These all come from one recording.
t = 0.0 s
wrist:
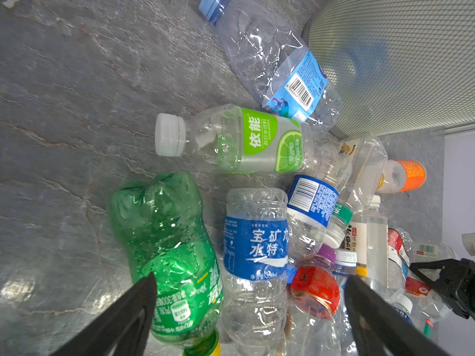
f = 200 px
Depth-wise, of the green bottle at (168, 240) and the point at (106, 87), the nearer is the green bottle at (168, 240).
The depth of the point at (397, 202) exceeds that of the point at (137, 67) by 254 mm.
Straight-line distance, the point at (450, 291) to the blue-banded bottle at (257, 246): 371 mm.
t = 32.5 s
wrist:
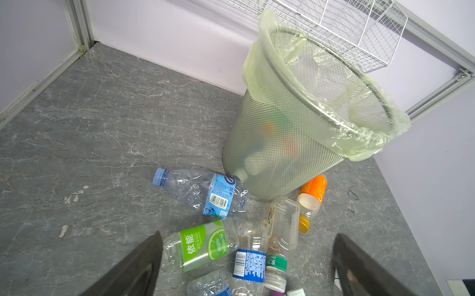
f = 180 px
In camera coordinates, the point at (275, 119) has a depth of 264 mm.
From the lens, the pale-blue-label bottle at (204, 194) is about 350 mm away.
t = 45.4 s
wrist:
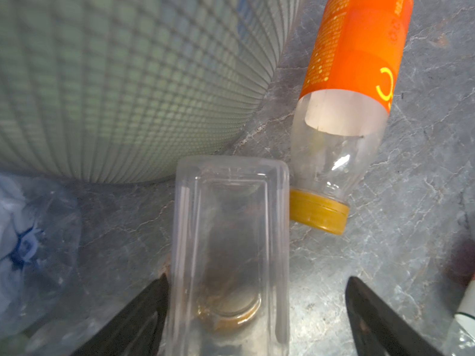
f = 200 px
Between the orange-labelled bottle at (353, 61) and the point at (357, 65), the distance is 4 mm.
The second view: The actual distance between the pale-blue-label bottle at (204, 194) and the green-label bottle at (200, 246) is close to 89 mm.
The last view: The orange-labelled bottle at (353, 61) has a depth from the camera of 110 mm.
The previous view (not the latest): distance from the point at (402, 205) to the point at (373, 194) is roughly 146 mm
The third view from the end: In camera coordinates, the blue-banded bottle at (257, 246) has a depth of 170 mm.
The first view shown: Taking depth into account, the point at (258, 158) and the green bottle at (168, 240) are 98 mm apart.
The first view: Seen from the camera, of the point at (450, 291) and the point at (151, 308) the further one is the point at (450, 291).
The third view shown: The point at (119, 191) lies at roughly 152 mm from the camera.
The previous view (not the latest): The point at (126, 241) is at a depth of 308 mm.
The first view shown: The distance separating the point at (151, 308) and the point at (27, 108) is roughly 162 mm.
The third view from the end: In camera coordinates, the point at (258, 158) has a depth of 182 mm.
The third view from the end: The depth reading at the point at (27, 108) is 150 mm.
